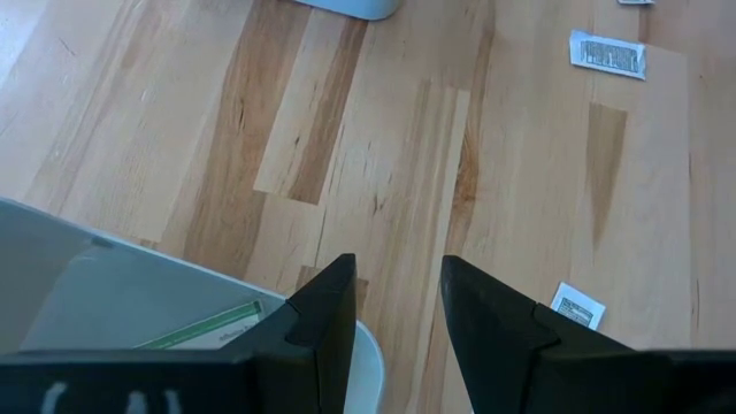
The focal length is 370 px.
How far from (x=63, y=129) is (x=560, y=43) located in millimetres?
370

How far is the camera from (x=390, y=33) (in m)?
0.286

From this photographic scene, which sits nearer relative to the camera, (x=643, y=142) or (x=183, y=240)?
(x=183, y=240)

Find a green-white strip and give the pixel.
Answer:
(202,328)

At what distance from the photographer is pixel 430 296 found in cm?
23.9

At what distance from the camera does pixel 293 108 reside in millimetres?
262

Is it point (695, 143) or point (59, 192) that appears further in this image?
point (695, 143)

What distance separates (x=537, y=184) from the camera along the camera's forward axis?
10.47 inches

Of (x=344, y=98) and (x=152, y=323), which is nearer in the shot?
(x=152, y=323)

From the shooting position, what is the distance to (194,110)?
0.255 metres

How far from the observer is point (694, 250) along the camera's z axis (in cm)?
26.6

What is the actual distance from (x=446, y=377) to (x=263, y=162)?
181mm

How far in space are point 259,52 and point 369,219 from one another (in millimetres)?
148

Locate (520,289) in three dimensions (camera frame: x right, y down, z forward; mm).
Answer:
(99, 52, 246)

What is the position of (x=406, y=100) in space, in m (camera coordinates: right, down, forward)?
(0.026, -0.081, 0.273)

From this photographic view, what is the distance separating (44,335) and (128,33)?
0.674ft

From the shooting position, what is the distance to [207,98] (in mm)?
258

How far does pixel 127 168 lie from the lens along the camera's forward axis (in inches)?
9.44
